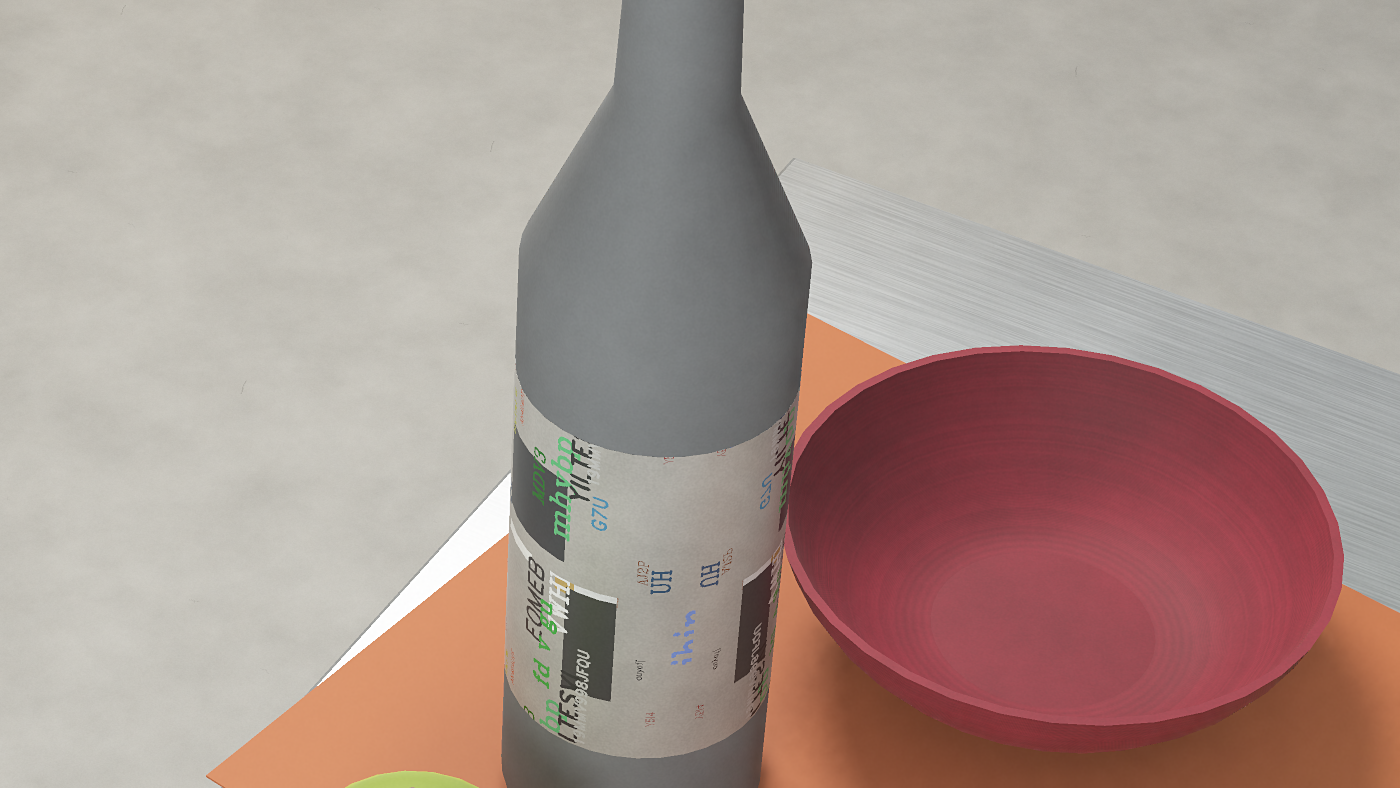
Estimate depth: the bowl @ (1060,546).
111.8 cm
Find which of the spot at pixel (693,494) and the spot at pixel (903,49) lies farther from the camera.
the spot at pixel (903,49)
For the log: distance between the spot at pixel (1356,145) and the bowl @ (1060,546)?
132.2 cm
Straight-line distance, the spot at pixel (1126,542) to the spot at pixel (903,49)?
134.8 cm
